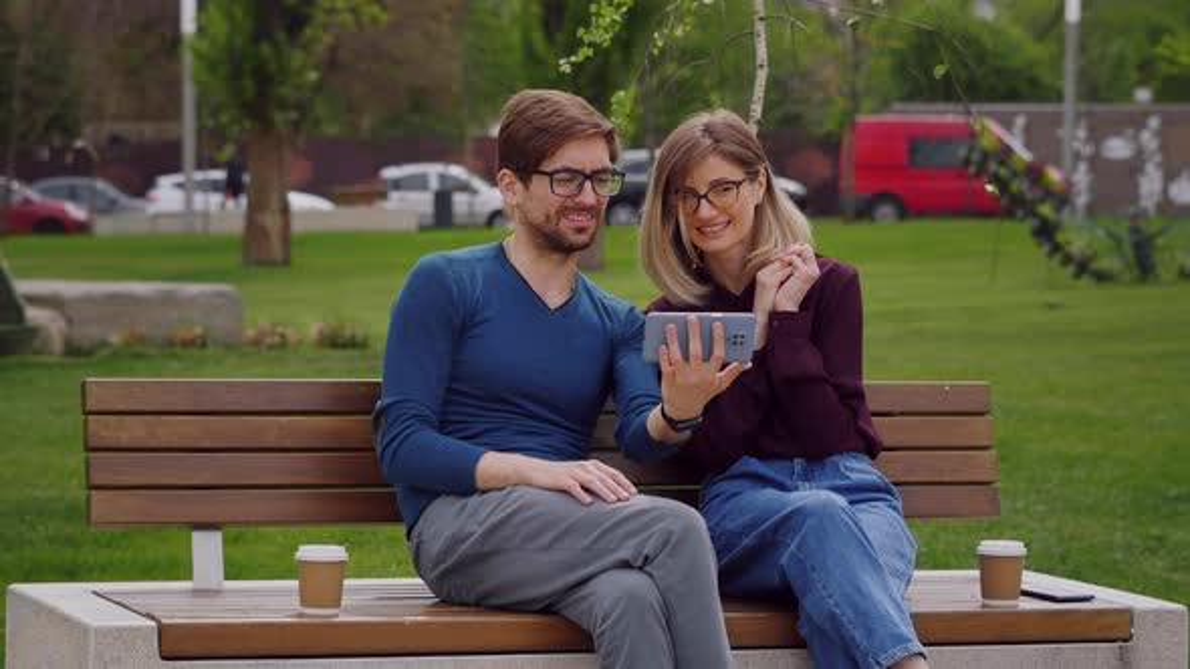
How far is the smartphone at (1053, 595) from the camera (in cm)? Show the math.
Edge pixels: (1019, 592), (1093, 600)
True size across the view ≈ 16.3 cm
Size in the image = sqrt((1093 - 1019)^2 + (600 - 592)^2) = 74 px
Focal length ≈ 2470 px
Distance from the camera = focal length * true size / size in the image = 2470 * 16.3 / 74 = 544.1 cm
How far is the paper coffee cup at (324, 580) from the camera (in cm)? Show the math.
Edge pixels: (321, 544), (321, 616)
True size across the view ≈ 14.3 cm
Size in the image = 616 - 544 = 72 px
Distance from the camera = focal length * true size / size in the image = 2470 * 14.3 / 72 = 490.6 cm
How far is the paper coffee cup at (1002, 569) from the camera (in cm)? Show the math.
Edge pixels: (1002, 539), (1002, 607)
True size across the view ≈ 14.6 cm
Size in the image = 607 - 539 = 68 px
Distance from the camera = focal length * true size / size in the image = 2470 * 14.6 / 68 = 530.3 cm
